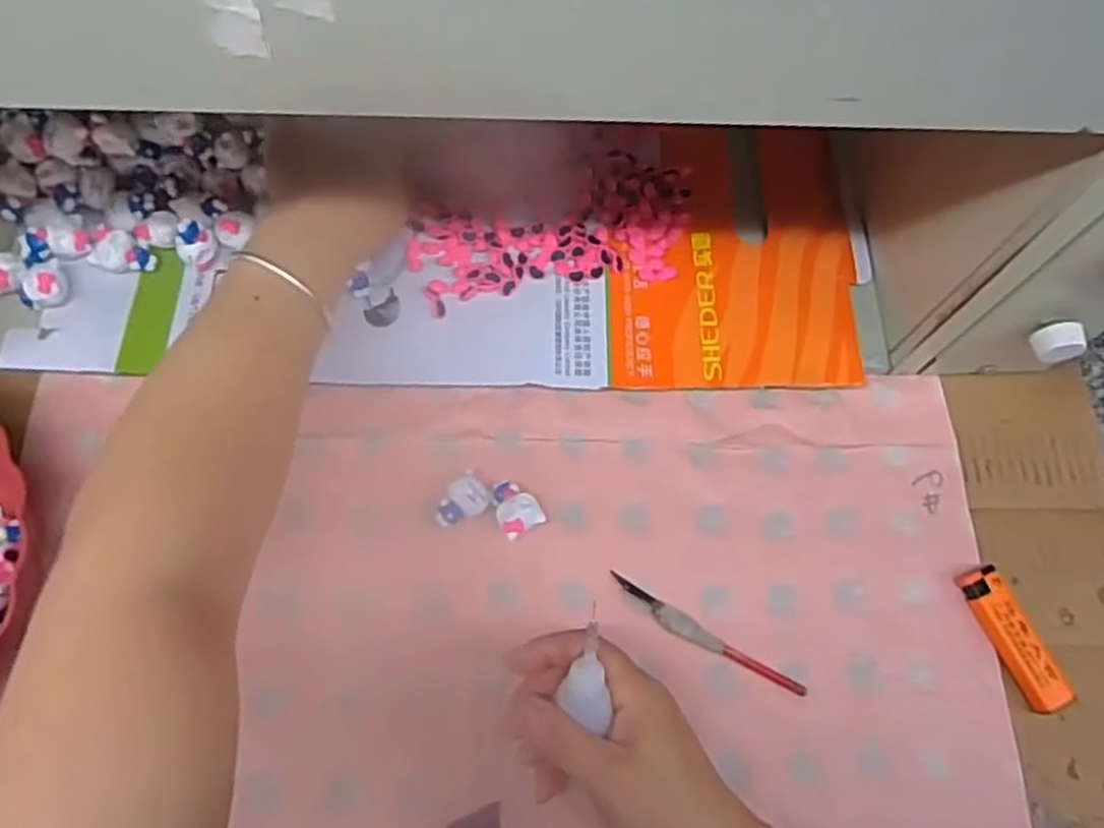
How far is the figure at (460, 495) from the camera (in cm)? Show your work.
Opposite edges: (438, 522), (484, 482)
Real span across the line of sight ≈ 3.5 cm
Span in the image = sqrt((484 - 438)^2 + (522 - 482)^2) = 61 px
Focal length ≈ 760 px
Depth = focal length * real span / span in the image = 760 * 3.5 / 61 = 43.6 cm
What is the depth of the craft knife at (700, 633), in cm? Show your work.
Opposite edges: (612, 577), (806, 690)
Real span across the line of sight ≈ 12.6 cm
Span in the image = sqrt((806 - 612)^2 + (690 - 577)^2) = 225 px
Depth = focal length * real span / span in the image = 760 * 12.6 / 225 = 42.6 cm
